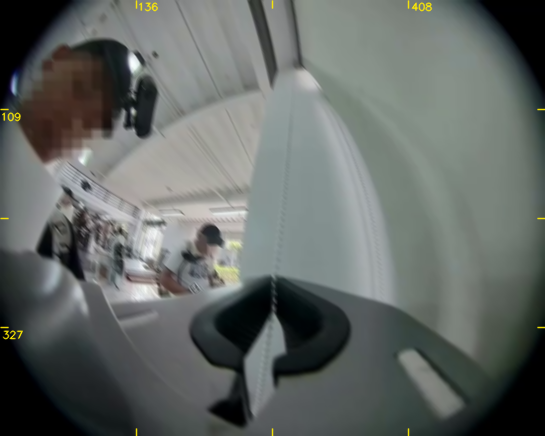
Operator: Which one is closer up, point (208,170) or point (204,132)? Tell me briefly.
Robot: Point (204,132) sits closer.
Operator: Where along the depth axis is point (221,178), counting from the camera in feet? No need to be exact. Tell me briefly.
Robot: Close to 9 feet.
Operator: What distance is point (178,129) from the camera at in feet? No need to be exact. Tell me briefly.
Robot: Its depth is about 5 feet.
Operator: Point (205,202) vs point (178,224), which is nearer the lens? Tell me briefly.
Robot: Point (205,202) is nearer.
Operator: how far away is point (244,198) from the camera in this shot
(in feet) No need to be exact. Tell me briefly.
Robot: I'd estimate 10 feet.
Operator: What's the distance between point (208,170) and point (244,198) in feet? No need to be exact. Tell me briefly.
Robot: I'd say 3 feet.
